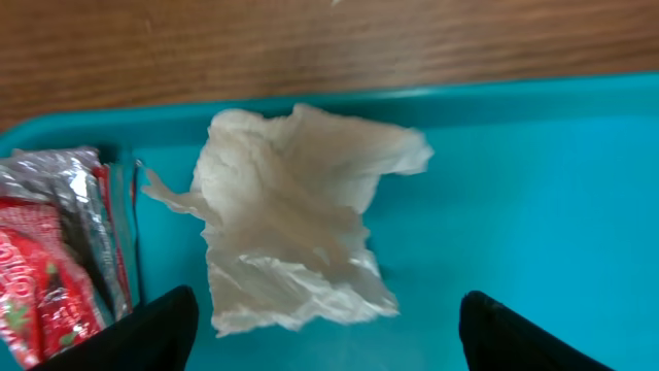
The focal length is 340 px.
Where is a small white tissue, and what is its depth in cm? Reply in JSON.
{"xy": [289, 170], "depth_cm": 9.9}
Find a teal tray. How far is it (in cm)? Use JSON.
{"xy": [522, 223], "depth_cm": 13.0}
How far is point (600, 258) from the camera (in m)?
0.13
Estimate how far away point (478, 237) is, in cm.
13.1
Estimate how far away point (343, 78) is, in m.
0.13
